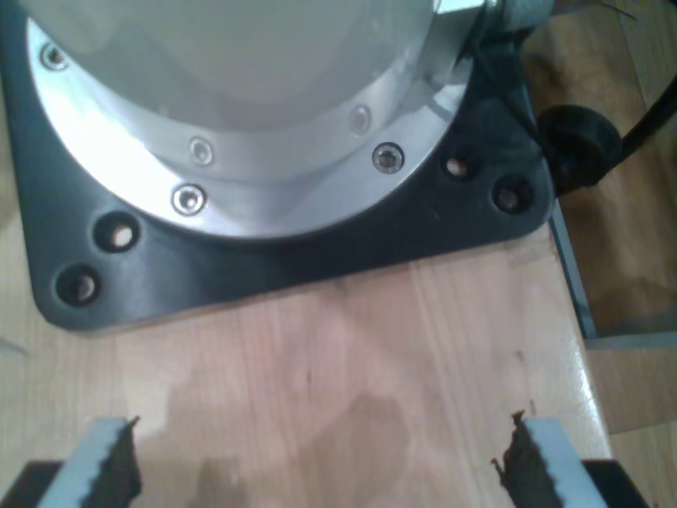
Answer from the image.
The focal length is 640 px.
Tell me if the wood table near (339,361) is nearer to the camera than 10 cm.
No.
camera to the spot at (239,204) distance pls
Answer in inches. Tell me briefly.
From the lens, the spot at (239,204) is about 6.2 in away.
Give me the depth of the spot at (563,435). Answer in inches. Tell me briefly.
The range from the camera to the spot at (563,435) is 4.5 in.
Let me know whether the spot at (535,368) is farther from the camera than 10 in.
No.
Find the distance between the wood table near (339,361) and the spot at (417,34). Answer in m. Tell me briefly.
The estimated distance from the spot at (417,34) to the wood table near (339,361) is 0.110 m.
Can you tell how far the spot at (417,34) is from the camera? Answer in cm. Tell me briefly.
The spot at (417,34) lies at roughly 10.0 cm from the camera.
